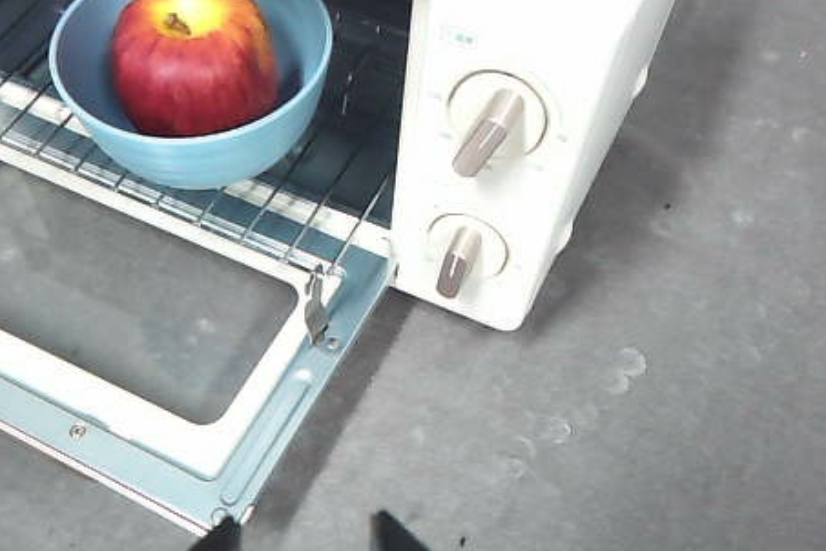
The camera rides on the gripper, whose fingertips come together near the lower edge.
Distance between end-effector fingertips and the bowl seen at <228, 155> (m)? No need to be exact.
0.24 meters

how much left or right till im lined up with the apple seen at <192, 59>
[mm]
Left 46 millimeters

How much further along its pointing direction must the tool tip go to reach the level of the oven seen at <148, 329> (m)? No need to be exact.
0.31 meters

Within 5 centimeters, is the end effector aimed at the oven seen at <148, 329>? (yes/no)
No

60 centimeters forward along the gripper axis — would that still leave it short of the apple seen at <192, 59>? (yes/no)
No

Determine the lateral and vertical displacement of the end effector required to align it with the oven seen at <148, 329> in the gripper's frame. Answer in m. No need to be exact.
Left 0.08 meters; down 0.08 meters

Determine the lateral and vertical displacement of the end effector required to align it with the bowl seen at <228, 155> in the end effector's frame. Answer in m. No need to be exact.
Left 0.03 meters; up 0.02 meters

